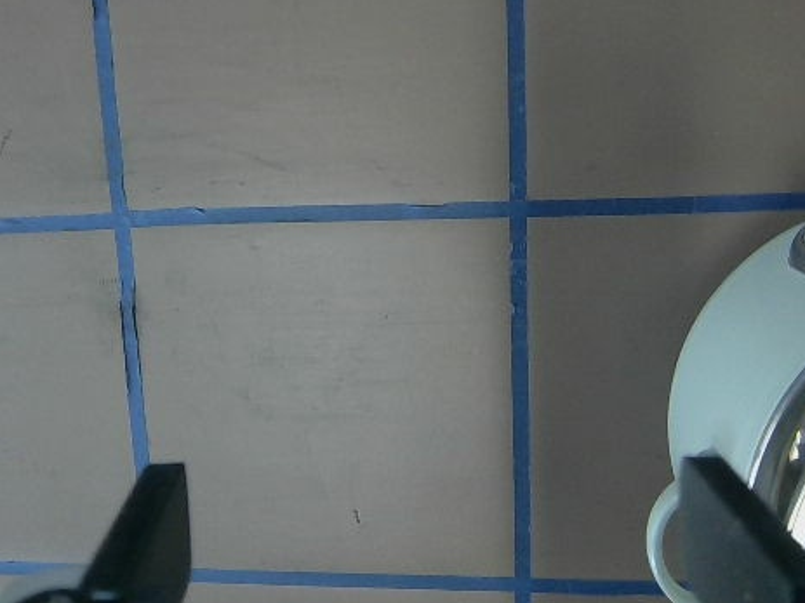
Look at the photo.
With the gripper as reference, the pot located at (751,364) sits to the right.
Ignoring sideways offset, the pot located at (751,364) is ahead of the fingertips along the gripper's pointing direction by 19.8 centimetres.
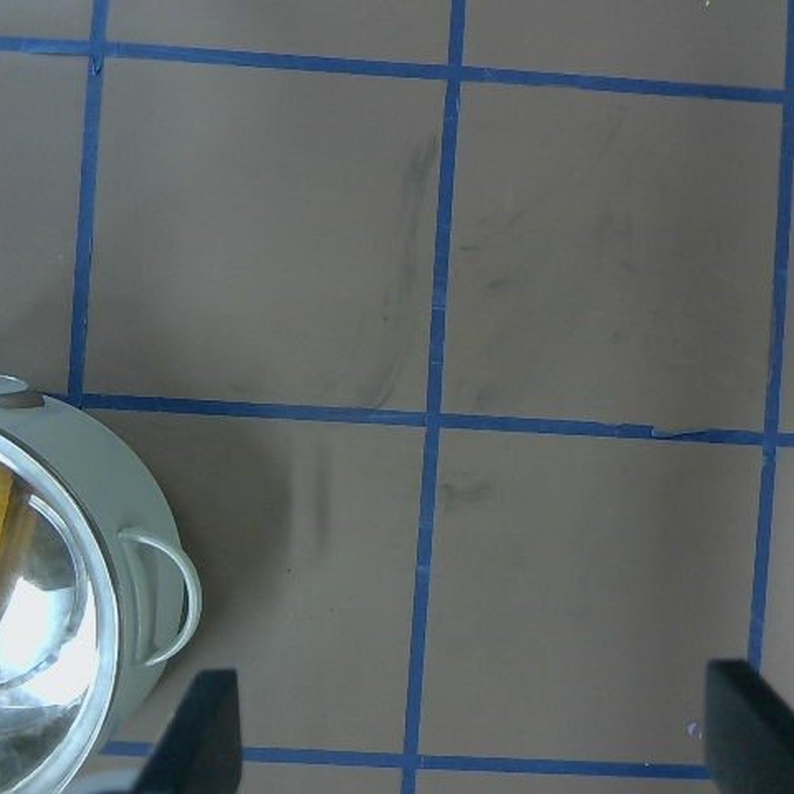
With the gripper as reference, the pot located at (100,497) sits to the left.
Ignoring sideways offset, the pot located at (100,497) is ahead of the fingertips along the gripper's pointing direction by 25.5 centimetres.
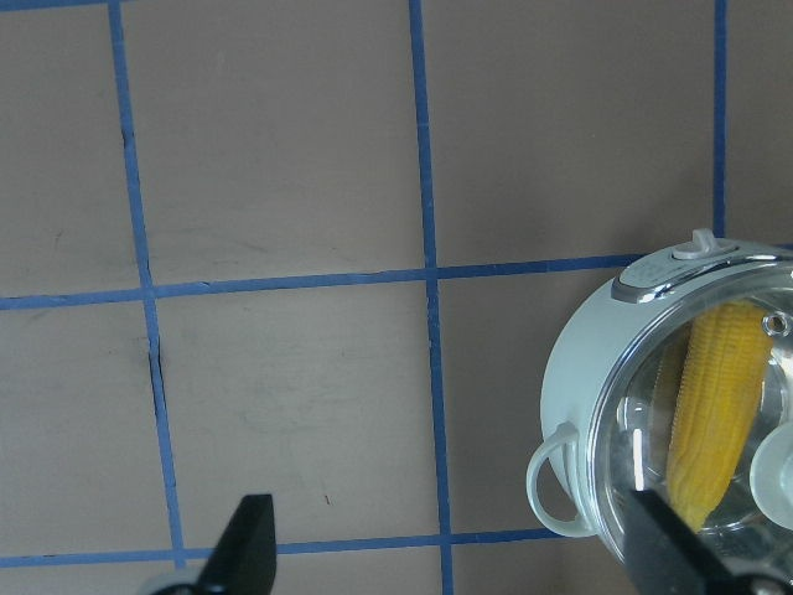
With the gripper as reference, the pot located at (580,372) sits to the right.
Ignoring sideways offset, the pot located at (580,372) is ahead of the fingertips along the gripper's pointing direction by 22.3 centimetres.
